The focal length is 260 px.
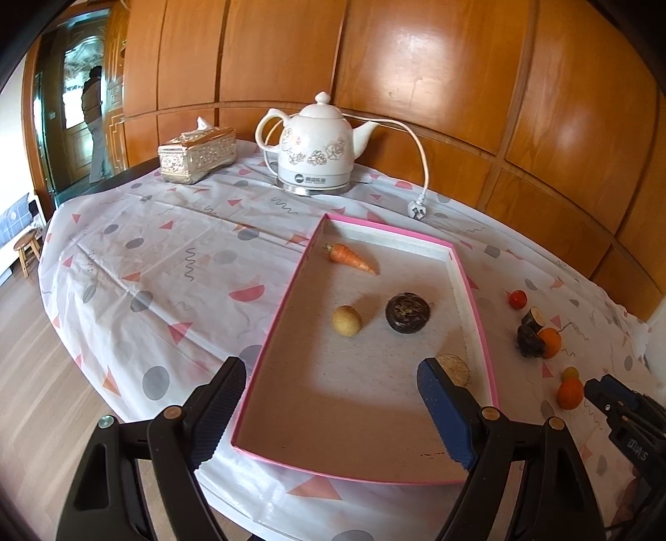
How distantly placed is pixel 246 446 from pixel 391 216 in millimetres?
368

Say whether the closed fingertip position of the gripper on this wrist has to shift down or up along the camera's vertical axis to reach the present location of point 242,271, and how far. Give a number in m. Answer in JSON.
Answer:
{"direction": "up", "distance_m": 0.055}

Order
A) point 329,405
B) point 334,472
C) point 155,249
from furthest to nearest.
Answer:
point 155,249
point 329,405
point 334,472

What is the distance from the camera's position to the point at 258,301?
247 millimetres

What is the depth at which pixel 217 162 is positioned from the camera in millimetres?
498

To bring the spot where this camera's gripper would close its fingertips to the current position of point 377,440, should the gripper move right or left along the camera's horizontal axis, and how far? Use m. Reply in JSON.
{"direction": "right", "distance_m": 0.034}

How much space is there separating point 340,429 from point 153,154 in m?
1.18

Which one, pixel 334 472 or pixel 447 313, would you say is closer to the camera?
pixel 334 472

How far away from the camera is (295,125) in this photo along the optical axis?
0.38 m

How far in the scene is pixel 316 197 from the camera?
437mm

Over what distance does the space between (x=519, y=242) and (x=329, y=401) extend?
50.9 centimetres

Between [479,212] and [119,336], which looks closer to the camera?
[119,336]

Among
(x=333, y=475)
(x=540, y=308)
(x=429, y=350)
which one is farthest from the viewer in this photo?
(x=540, y=308)

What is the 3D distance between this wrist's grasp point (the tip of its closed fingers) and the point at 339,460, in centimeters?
8.4

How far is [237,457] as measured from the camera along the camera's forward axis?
0.466ft

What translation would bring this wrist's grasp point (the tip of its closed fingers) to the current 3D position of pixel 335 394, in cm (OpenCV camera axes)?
(0.4, 4.5, 5.4)

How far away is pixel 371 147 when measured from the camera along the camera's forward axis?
1.632ft

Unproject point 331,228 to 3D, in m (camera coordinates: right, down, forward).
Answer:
(0.000, -0.083, 0.339)

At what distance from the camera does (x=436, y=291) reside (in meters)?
0.29

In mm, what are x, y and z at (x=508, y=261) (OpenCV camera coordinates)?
(312, -49, 368)

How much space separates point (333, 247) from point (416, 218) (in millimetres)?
224

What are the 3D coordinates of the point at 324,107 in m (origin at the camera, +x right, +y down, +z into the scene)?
(-0.012, -0.328, 0.376)

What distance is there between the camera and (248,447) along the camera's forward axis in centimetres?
14.3

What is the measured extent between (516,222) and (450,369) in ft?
1.53

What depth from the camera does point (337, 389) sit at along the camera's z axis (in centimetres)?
18.8

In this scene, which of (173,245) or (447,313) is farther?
(173,245)

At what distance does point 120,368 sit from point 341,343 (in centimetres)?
21.2
